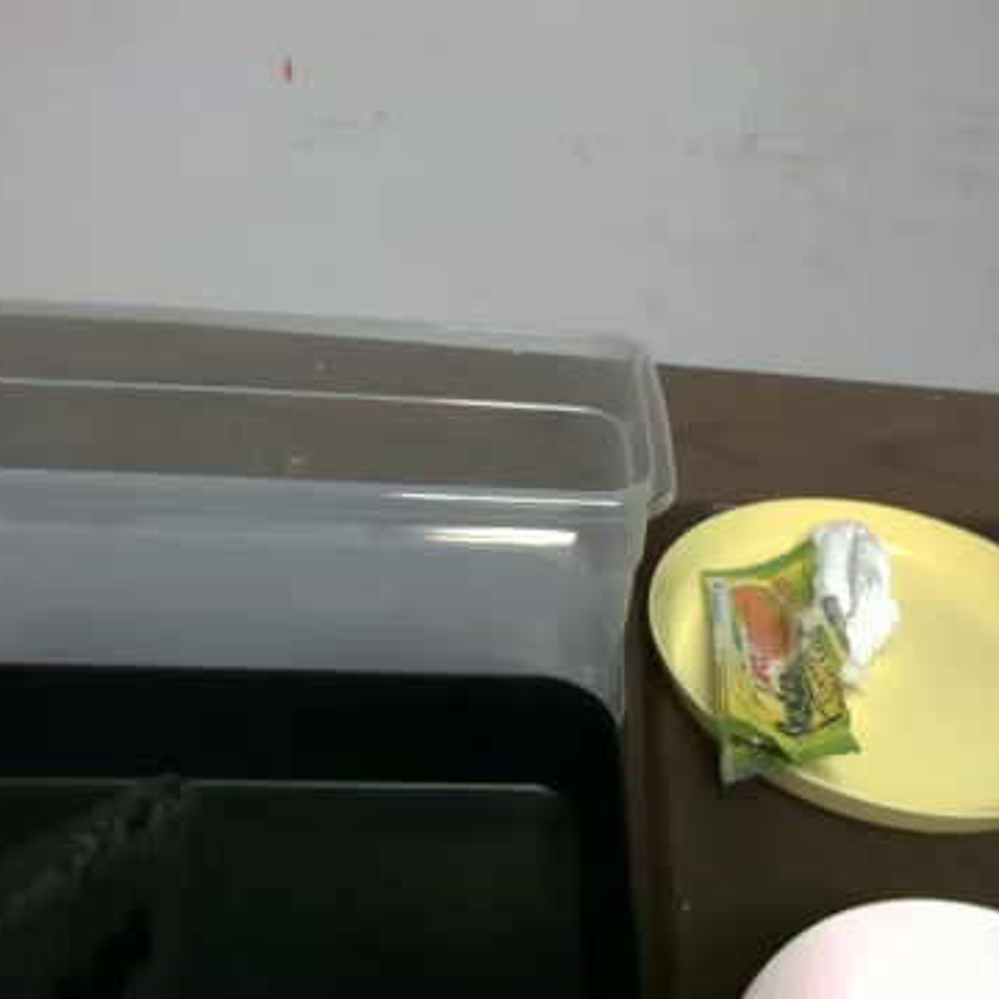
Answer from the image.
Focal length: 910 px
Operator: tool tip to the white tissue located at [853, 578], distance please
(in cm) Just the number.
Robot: 28.9
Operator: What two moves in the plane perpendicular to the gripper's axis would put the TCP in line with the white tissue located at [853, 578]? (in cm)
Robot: 9.9 right and 11.7 down
